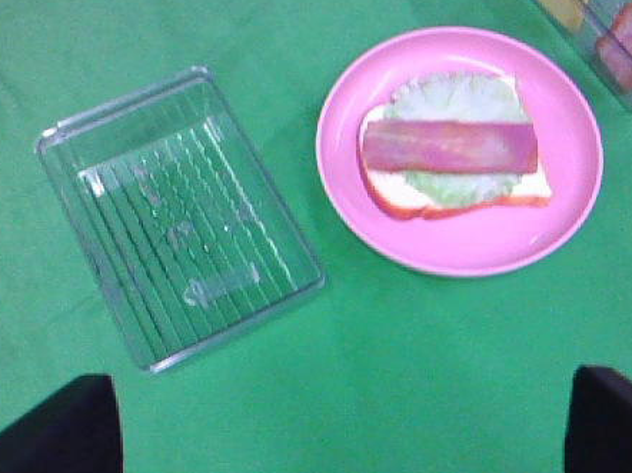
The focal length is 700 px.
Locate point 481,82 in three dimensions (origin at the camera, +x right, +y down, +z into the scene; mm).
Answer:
(126, -118, 536)

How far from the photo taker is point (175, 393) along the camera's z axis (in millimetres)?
484

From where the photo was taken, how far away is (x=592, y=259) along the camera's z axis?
0.52m

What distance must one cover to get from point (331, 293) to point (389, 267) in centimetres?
4.7

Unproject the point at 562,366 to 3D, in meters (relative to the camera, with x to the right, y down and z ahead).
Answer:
(0.171, 0.090, 0.486)

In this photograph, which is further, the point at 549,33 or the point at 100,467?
the point at 549,33

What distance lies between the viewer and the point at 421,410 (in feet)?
1.56

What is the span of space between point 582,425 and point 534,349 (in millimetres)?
397

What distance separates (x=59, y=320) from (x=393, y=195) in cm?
25.3

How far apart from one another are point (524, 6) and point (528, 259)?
24.1 cm

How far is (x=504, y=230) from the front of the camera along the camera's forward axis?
0.52 m

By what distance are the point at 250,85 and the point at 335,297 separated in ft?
0.63

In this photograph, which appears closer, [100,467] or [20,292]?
[100,467]

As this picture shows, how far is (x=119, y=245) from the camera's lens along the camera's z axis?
524mm

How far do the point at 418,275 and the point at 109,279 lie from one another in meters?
0.22

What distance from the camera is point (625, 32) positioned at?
0.51 meters

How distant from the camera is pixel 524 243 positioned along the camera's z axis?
1.681 ft

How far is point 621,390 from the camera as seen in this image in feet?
0.34

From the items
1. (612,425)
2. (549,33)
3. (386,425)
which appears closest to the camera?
(612,425)

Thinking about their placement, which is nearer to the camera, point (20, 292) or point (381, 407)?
point (381, 407)

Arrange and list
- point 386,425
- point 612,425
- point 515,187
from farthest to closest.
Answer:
1. point 515,187
2. point 386,425
3. point 612,425

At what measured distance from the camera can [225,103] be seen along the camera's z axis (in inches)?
20.37

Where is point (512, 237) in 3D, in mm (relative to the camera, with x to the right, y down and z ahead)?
(145, 1, 517)
